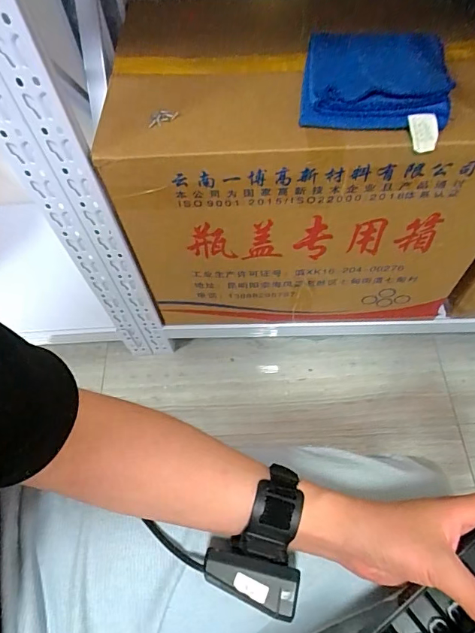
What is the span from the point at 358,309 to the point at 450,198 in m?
0.310

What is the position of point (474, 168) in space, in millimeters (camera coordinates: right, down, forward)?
(304, -190, 550)

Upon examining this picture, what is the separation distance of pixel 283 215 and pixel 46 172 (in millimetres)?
327

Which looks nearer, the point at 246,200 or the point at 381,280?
the point at 246,200

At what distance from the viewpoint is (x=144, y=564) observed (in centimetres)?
33.3

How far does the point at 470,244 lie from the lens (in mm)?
690

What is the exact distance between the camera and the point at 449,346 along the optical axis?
1027mm

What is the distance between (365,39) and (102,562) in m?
0.671

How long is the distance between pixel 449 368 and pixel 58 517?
924mm

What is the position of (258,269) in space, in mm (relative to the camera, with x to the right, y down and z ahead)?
(36, -81, 738)

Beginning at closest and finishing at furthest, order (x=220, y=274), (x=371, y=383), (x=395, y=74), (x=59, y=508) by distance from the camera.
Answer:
1. (x=59, y=508)
2. (x=395, y=74)
3. (x=220, y=274)
4. (x=371, y=383)

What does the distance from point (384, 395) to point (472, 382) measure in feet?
0.674

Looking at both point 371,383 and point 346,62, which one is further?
point 371,383

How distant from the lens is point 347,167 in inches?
21.51

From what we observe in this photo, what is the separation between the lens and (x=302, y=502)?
0.315 meters

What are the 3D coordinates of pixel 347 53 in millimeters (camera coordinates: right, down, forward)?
(144, -344, 561)

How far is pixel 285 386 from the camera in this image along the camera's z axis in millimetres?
1006

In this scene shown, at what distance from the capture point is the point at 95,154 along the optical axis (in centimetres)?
54.2

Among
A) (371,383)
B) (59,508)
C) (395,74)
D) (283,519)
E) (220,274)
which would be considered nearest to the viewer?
(283,519)

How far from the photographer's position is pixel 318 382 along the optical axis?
3.292 ft

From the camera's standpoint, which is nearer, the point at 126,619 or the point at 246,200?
the point at 126,619

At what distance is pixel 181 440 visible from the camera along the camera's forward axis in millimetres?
323

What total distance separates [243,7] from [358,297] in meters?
0.552
